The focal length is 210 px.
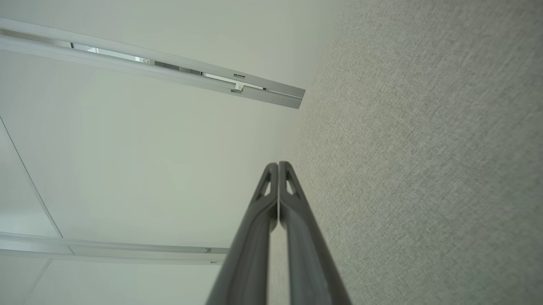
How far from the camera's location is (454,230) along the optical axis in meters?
0.121

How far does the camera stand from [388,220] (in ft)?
0.537

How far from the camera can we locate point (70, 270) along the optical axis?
101.5 cm

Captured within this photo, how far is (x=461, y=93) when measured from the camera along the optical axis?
127 millimetres

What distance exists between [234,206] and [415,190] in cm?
97.8

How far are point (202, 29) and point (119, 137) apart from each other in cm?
50.5

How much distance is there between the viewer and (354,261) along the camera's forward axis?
193mm

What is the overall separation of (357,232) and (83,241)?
149.1 cm

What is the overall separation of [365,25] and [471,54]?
0.469ft

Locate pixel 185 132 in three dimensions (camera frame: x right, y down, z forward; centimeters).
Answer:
(-32.1, -7.3, 77.8)

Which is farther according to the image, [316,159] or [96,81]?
[96,81]

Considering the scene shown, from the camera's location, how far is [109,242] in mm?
1129

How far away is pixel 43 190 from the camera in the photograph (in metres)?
0.875

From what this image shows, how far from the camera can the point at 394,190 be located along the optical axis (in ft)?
0.534

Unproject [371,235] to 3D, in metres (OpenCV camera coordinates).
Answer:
(0.086, 0.071, 0.178)

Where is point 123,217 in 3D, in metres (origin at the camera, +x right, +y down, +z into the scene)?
(-0.736, 0.325, 1.024)

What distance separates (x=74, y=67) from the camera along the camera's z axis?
0.611 m

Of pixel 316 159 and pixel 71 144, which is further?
pixel 71 144

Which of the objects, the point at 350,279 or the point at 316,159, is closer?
the point at 350,279

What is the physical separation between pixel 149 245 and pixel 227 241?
438mm

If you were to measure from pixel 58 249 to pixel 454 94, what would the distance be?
66.02 inches

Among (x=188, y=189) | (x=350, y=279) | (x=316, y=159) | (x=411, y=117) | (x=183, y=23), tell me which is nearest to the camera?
(x=411, y=117)

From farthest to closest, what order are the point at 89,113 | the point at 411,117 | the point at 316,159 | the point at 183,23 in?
the point at 89,113, the point at 183,23, the point at 316,159, the point at 411,117
